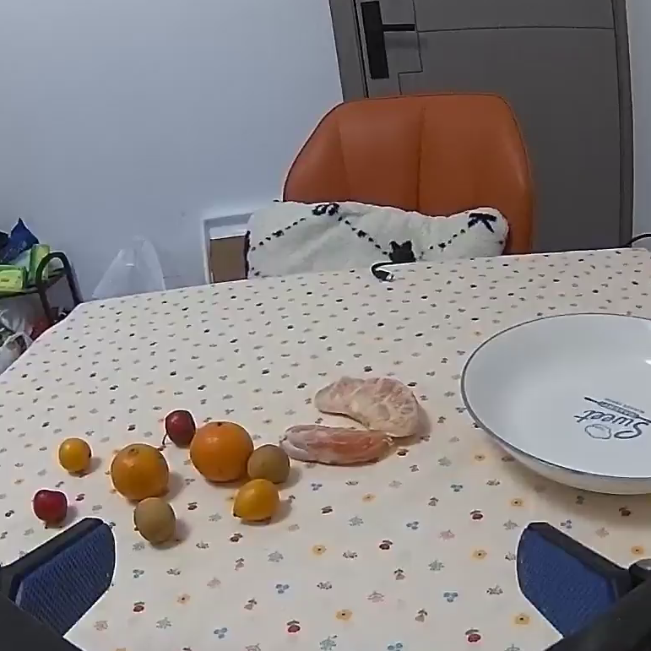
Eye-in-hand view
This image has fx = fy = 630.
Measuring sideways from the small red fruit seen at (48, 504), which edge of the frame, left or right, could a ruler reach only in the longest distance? right
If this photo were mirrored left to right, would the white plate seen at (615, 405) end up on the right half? no
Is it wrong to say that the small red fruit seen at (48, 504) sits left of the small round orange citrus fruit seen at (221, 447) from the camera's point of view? no
